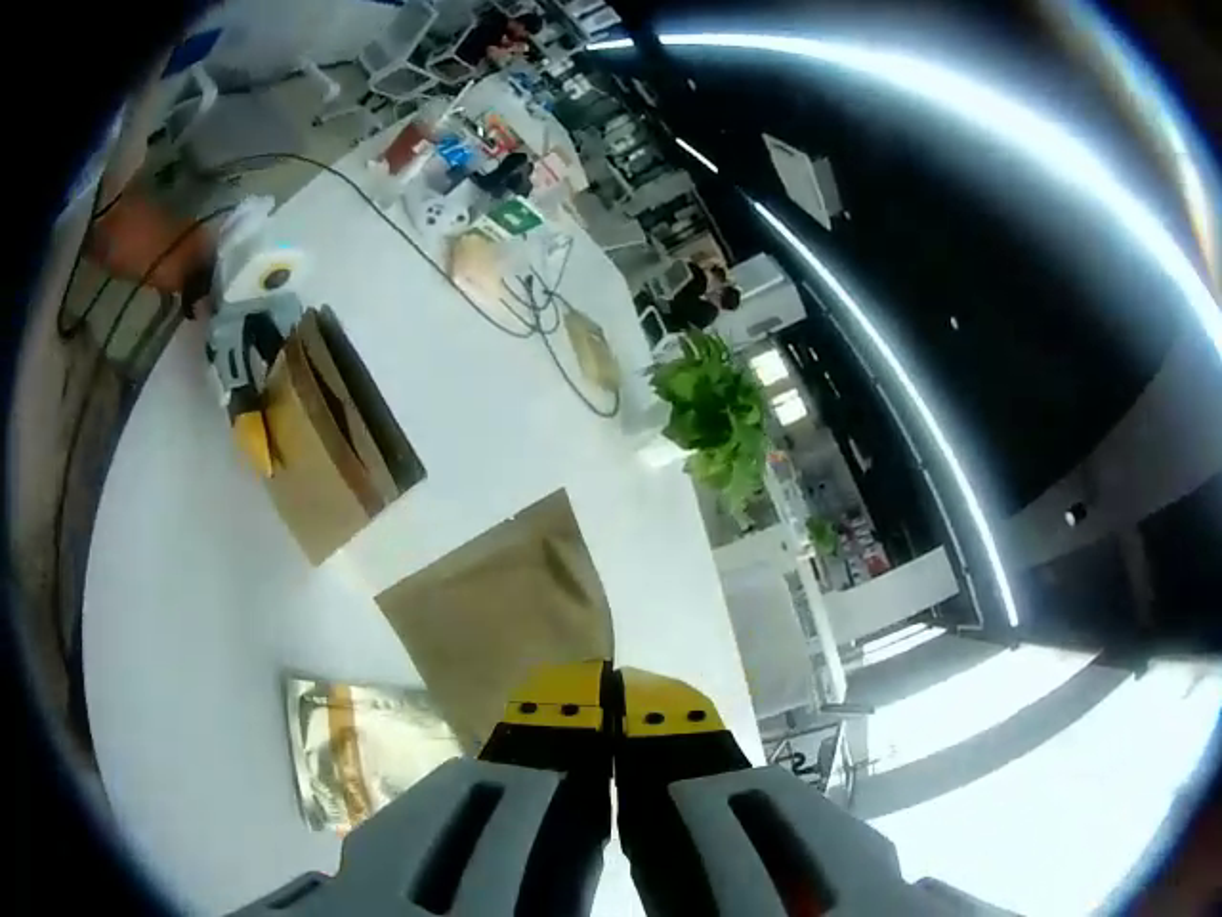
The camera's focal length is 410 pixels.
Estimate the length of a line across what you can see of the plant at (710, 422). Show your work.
Real size ≈ 19.7 cm
Endpoints: (684, 446), (754, 384)
Size in the image = sqrt((754 - 684)^2 + (446 - 384)^2) = 94 px
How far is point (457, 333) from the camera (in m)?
0.538
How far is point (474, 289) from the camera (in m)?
0.590
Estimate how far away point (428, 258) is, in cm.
53.1
